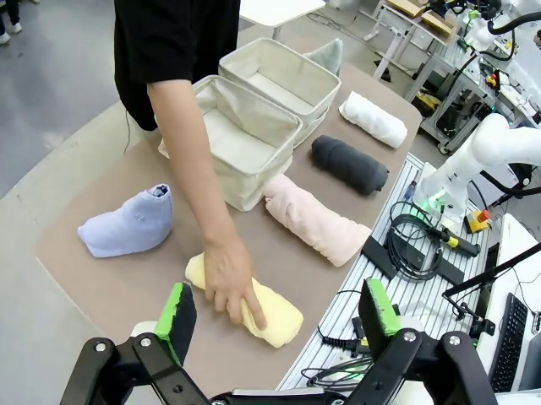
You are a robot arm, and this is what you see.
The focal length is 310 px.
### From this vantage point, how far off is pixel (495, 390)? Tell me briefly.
24.7 inches.

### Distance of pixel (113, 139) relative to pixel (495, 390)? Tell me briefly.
~88.0 inches

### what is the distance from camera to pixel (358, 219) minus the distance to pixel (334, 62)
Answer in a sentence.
I'd say -5.2 inches.

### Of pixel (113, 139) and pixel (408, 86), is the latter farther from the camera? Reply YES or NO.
YES

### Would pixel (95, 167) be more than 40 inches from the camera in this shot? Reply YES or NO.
YES

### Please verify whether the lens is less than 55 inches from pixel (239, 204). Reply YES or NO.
YES

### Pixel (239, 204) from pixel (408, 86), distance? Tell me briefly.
About 114.4 inches.

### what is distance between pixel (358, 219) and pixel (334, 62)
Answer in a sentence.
The distance is about 19.8 inches.

